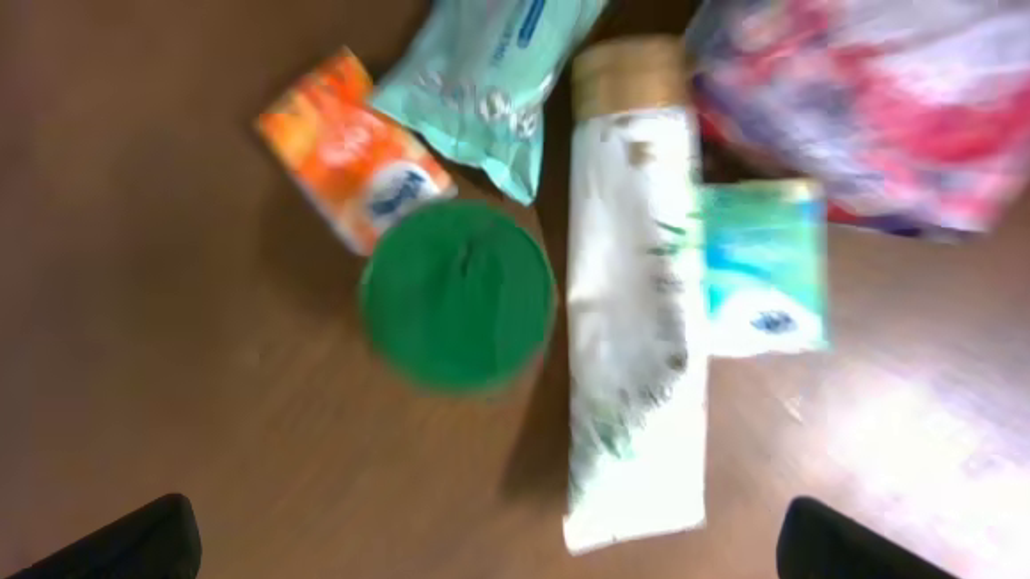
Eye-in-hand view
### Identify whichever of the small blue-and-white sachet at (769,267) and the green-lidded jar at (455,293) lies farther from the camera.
The small blue-and-white sachet

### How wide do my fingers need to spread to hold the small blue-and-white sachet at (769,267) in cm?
5.6 cm

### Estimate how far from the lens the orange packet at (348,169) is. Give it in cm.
26.3 cm

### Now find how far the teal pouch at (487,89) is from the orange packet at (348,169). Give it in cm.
7.2 cm

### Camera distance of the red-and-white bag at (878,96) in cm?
22.3 cm

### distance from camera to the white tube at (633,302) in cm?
26.1 cm

